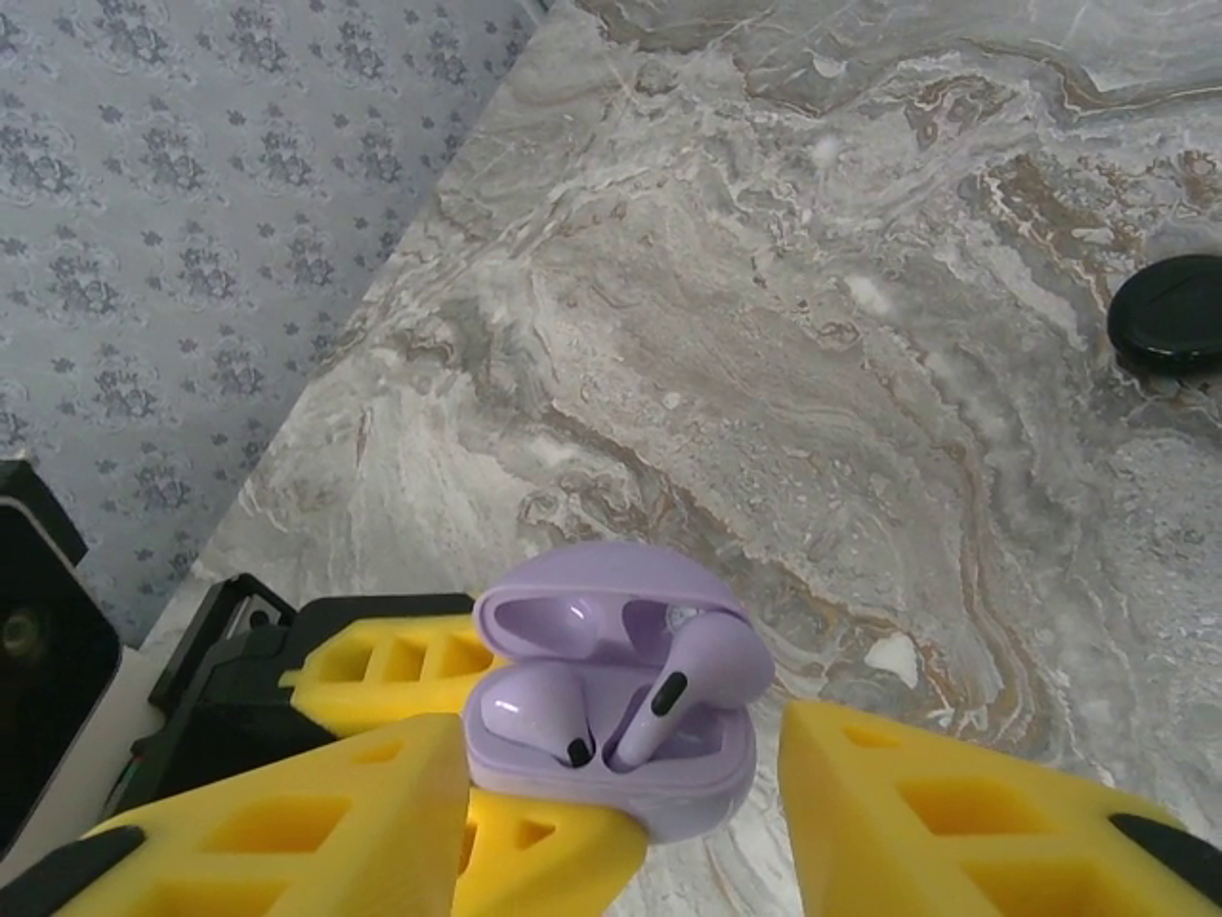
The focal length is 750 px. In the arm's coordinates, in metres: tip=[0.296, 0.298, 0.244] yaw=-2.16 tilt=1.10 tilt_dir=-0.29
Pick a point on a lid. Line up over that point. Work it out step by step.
Lid: pixel (611, 602)
Where the gripper would land: (723, 776)
Error right in the picture ≈ -0.012 m
Error up in the picture ≈ 0.027 m
Picture right, in the arm's axes = (cos(yaw), sin(yaw)) = (cos(-2.16), sin(-2.16)) = (-0.556, -0.831)
Picture up, in the arm's axes = (-sin(yaw), cos(yaw)) = (0.831, -0.556)
Move = error right × picture right + error up × picture up = -0.012 × (-0.556, -0.831) + 0.027 × (0.831, -0.556) = (0.029, -0.005) m
New position = tip + move = (0.296, 0.298) + (0.029, -0.005) = (0.325, 0.293) m
Distance to move = √(0.029² + (-0.005)²) = 0.029 m
Lined up before the move (within 0.02 m)? 0.029 ≥ 0.02, so no
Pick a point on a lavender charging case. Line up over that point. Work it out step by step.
Lavender charging case: pixel (611, 763)
Where the gripper would land: (723, 776)
Error right in the picture ≈ -0.016 m
Error up in the picture ≈ 0.002 m
Picture right, in the arm's axes = (cos(yaw), sin(yaw)) = (cos(-2.16), sin(-2.16)) = (-0.556, -0.831)
Picture up, in the arm's axes = (-sin(yaw), cos(yaw)) = (0.831, -0.556)
Move = error right × picture right + error up × picture up = -0.016 × (-0.556, -0.831) + 0.002 × (0.831, -0.556) = (0.011, 0.012) m
New position = tip + move = (0.296, 0.298) + (0.011, 0.012) = (0.307, 0.310) m
Distance to move = √(0.011² + 0.012²) = 0.016 m
Lined up before the move (within 0.02 m)? 0.016 < 0.02, so yes
